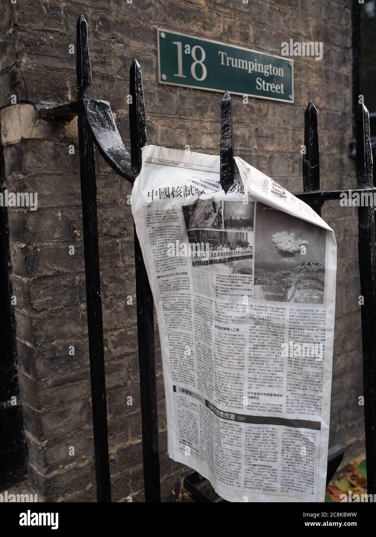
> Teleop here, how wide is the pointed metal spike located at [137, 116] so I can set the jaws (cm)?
About 2.4 cm.
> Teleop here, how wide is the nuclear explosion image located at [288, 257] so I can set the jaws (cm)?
About 10.0 cm.
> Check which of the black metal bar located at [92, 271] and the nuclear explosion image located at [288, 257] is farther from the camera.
The black metal bar.
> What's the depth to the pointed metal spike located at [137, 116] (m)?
About 1.030 m.
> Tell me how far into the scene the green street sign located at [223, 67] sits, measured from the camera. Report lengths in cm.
About 164.5 cm.
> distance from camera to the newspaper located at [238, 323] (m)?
About 0.972 m.
